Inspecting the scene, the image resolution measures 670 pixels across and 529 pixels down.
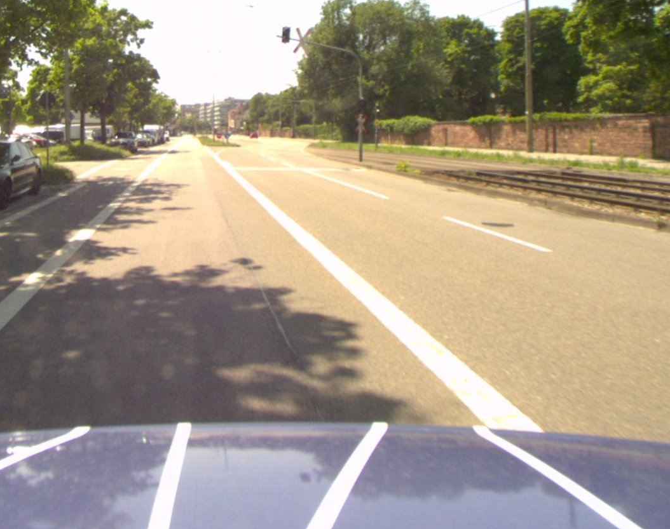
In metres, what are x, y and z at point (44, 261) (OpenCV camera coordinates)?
(-3.87, 0.06, 7.21)

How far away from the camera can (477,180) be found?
22667 mm

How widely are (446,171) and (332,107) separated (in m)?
51.0

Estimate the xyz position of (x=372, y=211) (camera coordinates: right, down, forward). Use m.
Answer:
(0.66, -1.15, 13.14)

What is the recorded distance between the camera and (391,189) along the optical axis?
60.4 ft

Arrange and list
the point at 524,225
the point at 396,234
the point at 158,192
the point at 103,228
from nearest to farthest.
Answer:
the point at 103,228 < the point at 396,234 < the point at 524,225 < the point at 158,192

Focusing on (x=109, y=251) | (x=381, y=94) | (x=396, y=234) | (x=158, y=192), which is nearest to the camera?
(x=109, y=251)

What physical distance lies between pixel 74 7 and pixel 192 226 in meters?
9.63

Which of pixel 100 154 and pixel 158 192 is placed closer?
pixel 158 192

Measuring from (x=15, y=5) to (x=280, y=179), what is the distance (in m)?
10.8

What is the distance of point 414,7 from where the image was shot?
67.1m

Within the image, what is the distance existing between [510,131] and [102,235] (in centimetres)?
3519

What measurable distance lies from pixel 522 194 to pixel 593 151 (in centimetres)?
1776

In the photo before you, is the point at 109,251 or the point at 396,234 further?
the point at 396,234

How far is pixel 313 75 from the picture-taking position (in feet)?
232

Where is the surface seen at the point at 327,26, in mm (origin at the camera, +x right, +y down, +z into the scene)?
(-978, -28565, 68476)

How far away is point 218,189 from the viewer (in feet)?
53.9

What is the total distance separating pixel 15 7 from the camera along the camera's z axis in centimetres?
1226

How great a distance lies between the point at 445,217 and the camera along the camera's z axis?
1292cm

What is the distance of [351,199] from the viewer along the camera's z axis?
15195 millimetres

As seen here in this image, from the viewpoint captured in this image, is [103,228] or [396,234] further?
[396,234]

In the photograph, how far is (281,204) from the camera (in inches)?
537

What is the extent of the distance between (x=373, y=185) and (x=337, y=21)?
57274mm
